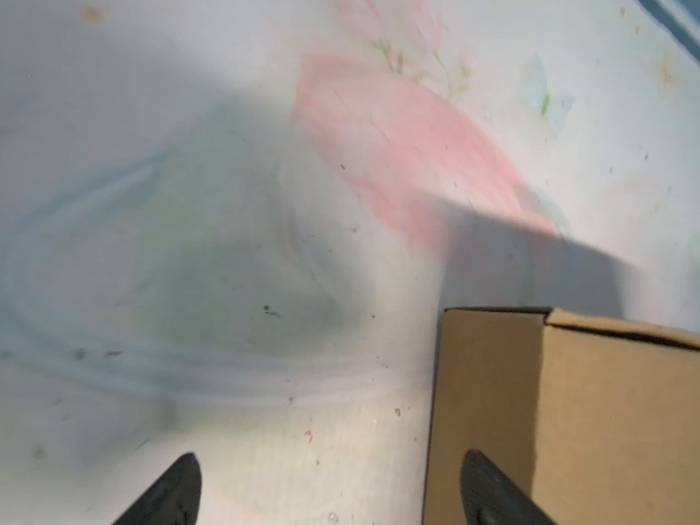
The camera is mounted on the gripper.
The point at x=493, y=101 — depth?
approximately 19.3 centimetres
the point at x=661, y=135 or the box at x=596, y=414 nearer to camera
the box at x=596, y=414
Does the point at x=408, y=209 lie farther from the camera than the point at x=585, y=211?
no
